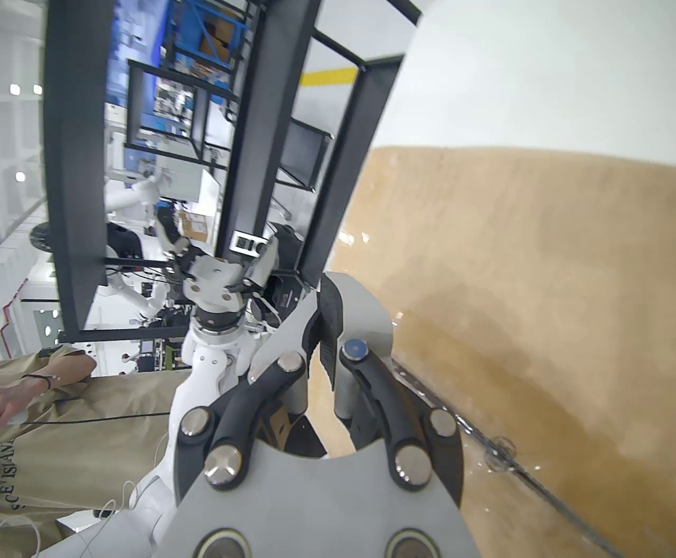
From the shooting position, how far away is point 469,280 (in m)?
0.126

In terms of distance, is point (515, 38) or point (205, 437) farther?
point (515, 38)

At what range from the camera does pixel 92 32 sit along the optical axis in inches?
13.87

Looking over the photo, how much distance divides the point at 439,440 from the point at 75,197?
59.5cm

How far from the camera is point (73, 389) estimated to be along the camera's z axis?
537 mm

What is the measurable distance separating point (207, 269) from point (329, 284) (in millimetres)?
241

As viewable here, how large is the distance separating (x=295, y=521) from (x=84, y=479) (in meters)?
0.696

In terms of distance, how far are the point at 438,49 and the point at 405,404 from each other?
0.434 metres

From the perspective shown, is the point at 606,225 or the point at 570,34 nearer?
the point at 606,225

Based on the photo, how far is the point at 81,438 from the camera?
0.495 metres

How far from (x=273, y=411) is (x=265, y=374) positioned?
0.035 feet

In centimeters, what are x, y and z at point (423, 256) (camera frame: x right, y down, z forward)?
(5.4, -1.4, 14.8)

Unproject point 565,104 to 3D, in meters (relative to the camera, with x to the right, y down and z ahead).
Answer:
(0.210, -0.160, 0.206)

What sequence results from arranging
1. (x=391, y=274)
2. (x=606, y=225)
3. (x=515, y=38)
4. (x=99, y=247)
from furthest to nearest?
(x=99, y=247) → (x=515, y=38) → (x=391, y=274) → (x=606, y=225)

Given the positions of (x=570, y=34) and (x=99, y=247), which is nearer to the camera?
(x=570, y=34)

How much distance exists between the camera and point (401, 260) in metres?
0.161

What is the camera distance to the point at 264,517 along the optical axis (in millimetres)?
48

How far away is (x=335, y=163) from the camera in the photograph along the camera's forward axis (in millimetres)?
757

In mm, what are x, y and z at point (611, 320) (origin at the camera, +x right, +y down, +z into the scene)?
(99, 13, 84)

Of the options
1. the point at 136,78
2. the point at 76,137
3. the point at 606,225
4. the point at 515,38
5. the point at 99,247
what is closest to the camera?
the point at 606,225

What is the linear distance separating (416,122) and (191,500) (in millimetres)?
420

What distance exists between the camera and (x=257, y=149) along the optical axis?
54.4cm

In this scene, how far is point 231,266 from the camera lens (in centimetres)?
30.7
